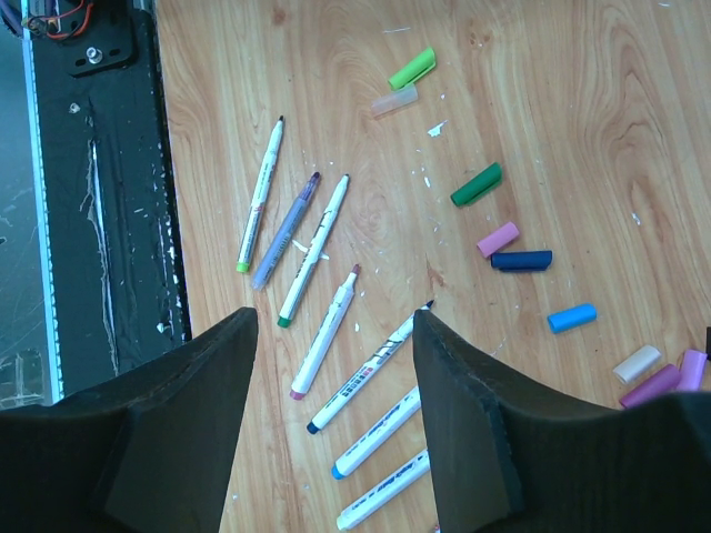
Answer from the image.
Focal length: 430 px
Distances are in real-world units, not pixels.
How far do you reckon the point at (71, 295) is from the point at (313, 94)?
27.3 cm

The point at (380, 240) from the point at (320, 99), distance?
13.0 cm

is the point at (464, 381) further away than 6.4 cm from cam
yep

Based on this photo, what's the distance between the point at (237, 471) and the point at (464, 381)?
30.9 cm

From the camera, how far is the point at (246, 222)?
35.9 cm

